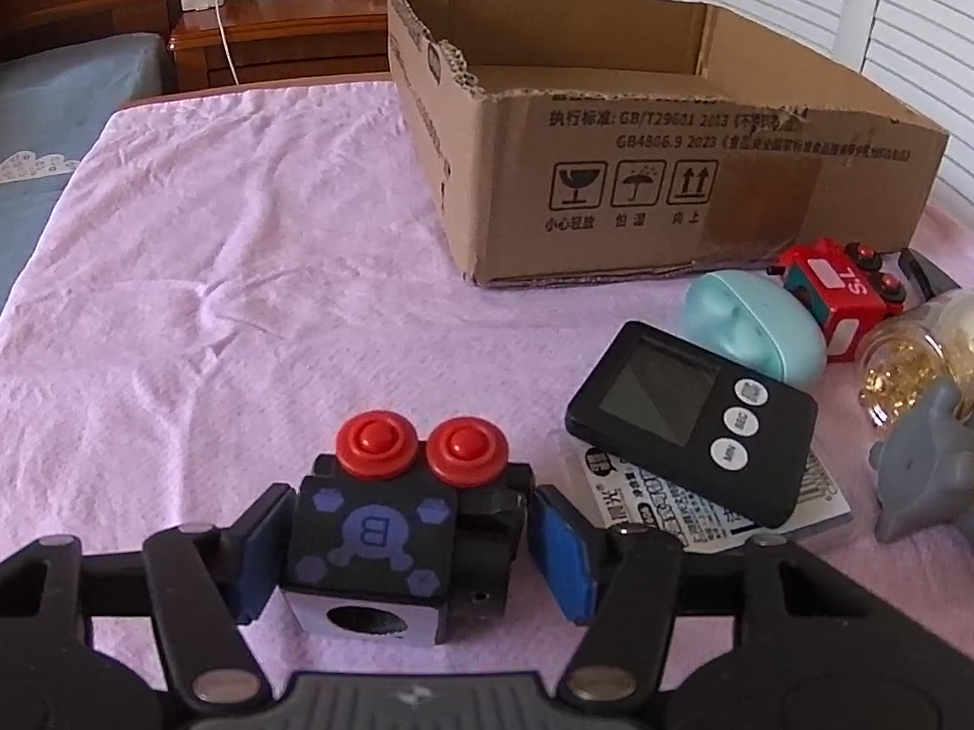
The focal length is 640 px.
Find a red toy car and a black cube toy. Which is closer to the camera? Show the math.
Red toy car: pixel (847, 287), depth: about 20.0 cm
Black cube toy: pixel (404, 535), depth: about 12.3 cm
Compare the depths: 12.3 < 20.0
Answer: black cube toy
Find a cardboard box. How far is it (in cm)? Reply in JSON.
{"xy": [594, 133], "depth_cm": 19.6}
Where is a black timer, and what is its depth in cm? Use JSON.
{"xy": [714, 427], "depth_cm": 16.0}
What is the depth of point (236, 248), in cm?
25.6
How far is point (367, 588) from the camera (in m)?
0.117
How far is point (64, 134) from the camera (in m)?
0.586
